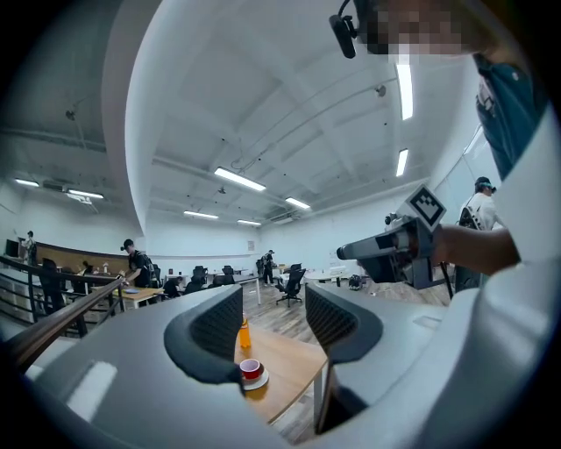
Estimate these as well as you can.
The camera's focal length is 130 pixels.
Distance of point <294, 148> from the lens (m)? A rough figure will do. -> About 3.19 meters
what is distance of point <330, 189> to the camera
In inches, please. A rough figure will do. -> About 204 inches
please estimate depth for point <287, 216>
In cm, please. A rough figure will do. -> About 620 centimeters
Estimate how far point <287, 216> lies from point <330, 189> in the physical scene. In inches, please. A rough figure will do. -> About 89 inches
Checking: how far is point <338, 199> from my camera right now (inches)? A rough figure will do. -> About 198 inches
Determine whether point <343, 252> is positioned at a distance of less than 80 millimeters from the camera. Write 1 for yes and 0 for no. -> 0
